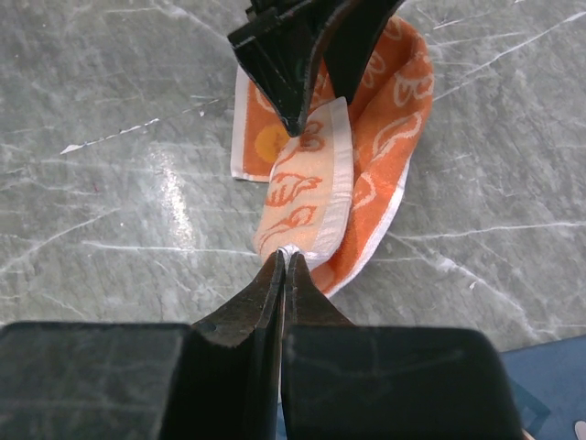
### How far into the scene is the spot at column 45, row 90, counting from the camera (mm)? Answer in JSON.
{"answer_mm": 379}

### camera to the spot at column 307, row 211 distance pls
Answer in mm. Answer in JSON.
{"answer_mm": 239}

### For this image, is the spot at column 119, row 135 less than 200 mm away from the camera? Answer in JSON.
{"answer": false}

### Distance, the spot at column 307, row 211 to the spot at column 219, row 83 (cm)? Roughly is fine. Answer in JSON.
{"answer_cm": 21}

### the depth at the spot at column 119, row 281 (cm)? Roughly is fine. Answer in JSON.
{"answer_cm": 35}

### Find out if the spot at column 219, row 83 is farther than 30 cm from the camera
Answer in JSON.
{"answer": true}

